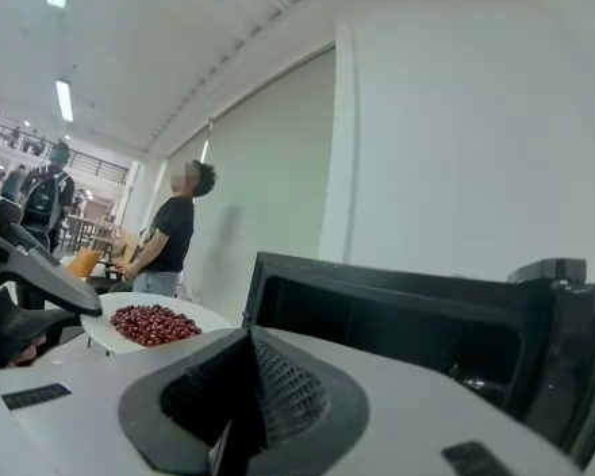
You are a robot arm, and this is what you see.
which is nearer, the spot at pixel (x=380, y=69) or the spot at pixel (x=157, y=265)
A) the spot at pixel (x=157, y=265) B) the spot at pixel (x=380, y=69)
B) the spot at pixel (x=380, y=69)
